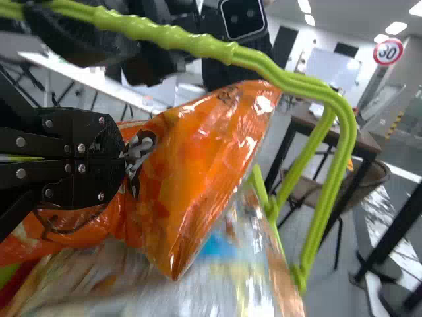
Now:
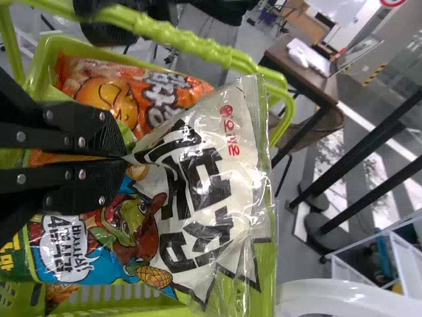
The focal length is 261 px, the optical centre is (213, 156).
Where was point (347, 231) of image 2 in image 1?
out of view
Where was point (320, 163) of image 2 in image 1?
[372, 223]
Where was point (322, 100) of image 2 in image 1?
[363, 150]
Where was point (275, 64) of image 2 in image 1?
[303, 126]
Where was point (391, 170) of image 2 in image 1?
out of view
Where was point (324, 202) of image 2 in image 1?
[395, 269]
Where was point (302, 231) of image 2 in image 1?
[382, 310]
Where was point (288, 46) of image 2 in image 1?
[310, 110]
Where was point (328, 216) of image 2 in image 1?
[406, 287]
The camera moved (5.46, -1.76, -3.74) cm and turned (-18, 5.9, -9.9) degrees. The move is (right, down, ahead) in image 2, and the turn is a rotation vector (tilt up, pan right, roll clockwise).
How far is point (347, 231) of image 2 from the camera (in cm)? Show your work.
In image 1: out of view, so can't triangulate
Depth ≈ 218.9 cm
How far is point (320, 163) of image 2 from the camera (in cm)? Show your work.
In image 1: (372, 223)
Lens distortion: small
Corrected for the turn = (372, 223) rotated by (18, -5.9, 9.9) degrees = (326, 160)
Disparity in x = 326 - 320 = 6 px, too small to triangulate
Depth ≈ 278.6 cm
